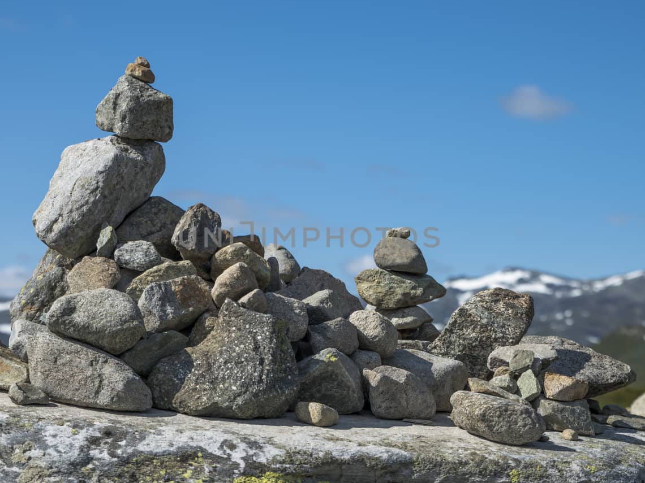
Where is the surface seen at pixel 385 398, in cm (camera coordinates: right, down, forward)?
(73, 184, 899)

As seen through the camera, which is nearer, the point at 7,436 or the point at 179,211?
the point at 7,436

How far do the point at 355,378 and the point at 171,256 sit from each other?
10.1 feet

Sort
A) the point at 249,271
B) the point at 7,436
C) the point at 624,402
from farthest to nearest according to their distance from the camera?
1. the point at 624,402
2. the point at 249,271
3. the point at 7,436

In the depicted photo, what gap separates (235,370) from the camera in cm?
833

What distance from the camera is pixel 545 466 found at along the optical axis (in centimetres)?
799

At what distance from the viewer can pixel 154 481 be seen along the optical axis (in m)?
7.05

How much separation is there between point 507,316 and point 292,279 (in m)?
3.23

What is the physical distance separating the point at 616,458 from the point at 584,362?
196cm

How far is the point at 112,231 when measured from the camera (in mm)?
9899

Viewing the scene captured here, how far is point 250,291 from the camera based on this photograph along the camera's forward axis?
30.4ft

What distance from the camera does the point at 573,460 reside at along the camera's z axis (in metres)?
8.19

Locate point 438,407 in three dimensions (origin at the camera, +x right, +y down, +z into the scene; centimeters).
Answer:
(147, 211, 975)

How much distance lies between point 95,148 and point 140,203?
3.17 feet

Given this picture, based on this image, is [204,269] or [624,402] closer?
[204,269]

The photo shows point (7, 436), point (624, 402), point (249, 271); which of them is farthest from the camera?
point (624, 402)

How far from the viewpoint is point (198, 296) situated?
8.92m

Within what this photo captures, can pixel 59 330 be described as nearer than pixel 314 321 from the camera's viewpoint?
Yes

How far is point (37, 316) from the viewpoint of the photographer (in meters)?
10.3

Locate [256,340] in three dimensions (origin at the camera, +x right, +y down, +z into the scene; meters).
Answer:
(-0.73, 1.10, 8.48)

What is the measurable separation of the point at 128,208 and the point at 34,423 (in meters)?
3.82

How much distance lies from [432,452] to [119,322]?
11.8 feet

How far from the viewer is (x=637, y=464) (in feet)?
28.1
